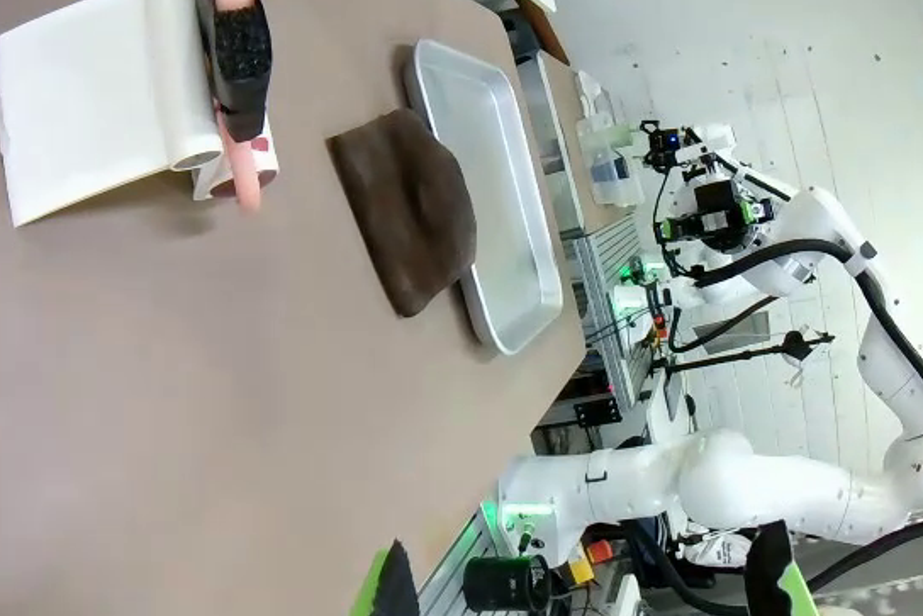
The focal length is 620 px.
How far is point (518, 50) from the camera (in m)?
3.141
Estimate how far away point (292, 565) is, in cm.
35.6
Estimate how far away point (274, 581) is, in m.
0.338
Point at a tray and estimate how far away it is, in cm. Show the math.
Pixel: (460, 94)
Endpoints: (449, 47), (529, 340)
Span in the image = √((529 - 449)² + (340 - 47)²) = 304 px
Real span ≈ 36.3 cm
Distance = focal length × real span / span in the image = 620 × 36.3 / 304 = 74.0 cm
